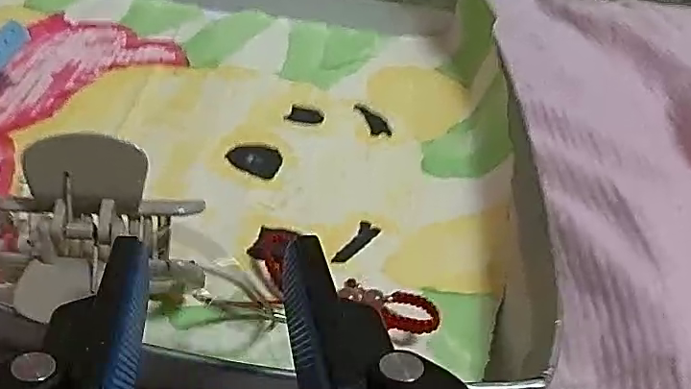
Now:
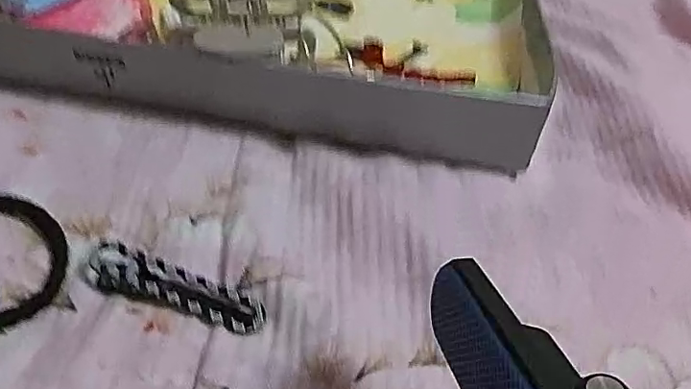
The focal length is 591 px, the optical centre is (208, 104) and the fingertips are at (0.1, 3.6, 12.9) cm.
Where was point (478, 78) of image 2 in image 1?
[444, 309]
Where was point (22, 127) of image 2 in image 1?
out of view
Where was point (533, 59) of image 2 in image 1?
[526, 268]
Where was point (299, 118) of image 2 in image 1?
[175, 384]
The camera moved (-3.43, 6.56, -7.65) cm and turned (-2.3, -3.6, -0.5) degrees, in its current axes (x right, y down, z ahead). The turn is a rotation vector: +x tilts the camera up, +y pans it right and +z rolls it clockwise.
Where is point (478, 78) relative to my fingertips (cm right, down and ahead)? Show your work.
In image 1: (444, 309)
Lens distortion: significant, but it mostly cancels in the depth
Without the rotation = (444, 309) rotated by (2.3, 3.6, 0.5) degrees = (483, 290)
Shift in y = 290 − 78 = 212 px
Pixels from centre = 290 − 104 = 186 px
Depth = (focal length × move down − pixels from centre × move ahead) ÷ shift = (591 × 6.56 − 186 × (-7.65)) ÷ 212 = (3876.96 − (-1422.9)) ÷ 212 = 5299.86 ÷ 212 = 25.0 cm
Right of the camera ≈ 12.3 cm
Down from the camera ≈ -1.2 cm
Offset = (right, down, depth) − fingertips = (12.3, -1.2, 25.0) − (0.1, 3.6, 12.9) = (12.2, -4.8, 12.1) cm
Is that point where the fingertips would close? no
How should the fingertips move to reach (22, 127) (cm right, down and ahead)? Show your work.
In image 1: out of view, so can't triangulate
Depth ≈ 24.0 cm
Right of the camera ≈ -7.8 cm
Down from the camera ≈ 1.0 cm
Offset = (right, down, depth) − fingertips = (-7.8, 1.0, 24.0) − (0.1, 3.6, 12.9) = (-7.9, -2.6, 11.1) cm
Is that point where the fingertips would close? no
